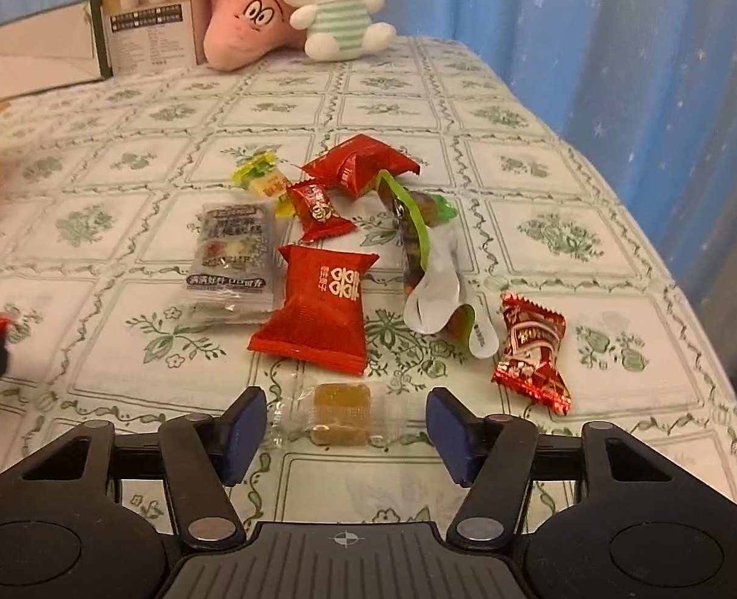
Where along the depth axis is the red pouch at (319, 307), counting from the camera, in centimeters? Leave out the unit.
18.5
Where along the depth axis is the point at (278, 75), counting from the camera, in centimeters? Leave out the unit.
45.7
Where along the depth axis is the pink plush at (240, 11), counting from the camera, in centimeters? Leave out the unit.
47.0
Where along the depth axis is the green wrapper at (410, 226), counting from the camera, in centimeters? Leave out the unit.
21.1
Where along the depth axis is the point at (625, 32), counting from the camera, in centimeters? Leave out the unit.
57.5
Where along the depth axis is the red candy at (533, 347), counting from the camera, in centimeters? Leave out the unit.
17.5
